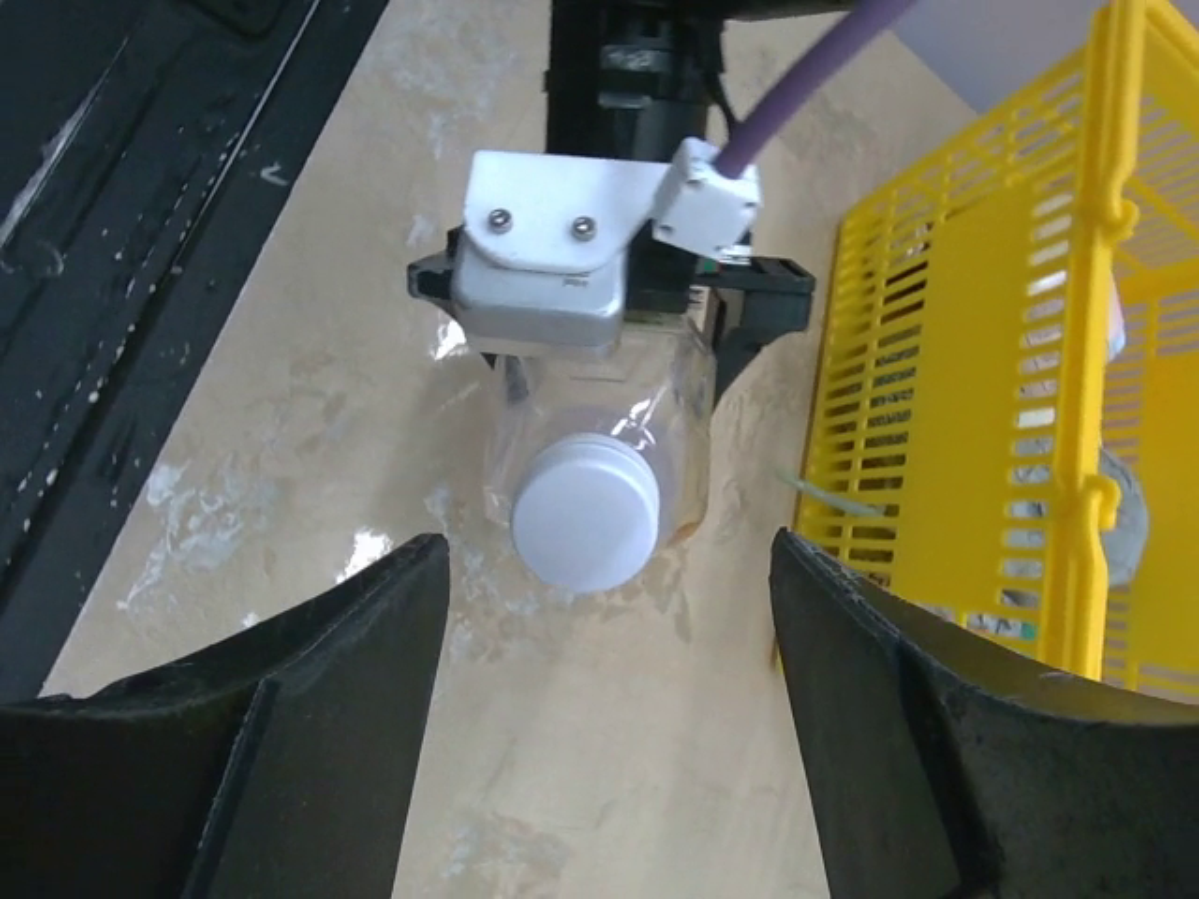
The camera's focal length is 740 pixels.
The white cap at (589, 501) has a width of 38 mm.
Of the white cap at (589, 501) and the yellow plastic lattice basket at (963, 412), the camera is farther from the yellow plastic lattice basket.
